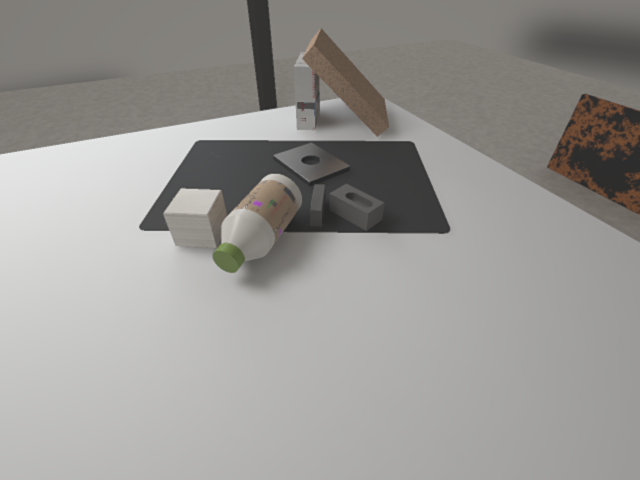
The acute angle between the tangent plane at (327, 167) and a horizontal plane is 0°.
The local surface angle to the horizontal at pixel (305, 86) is 90°.
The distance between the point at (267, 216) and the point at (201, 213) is 7.3 cm.
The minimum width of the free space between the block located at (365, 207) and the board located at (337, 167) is 5.8 cm.
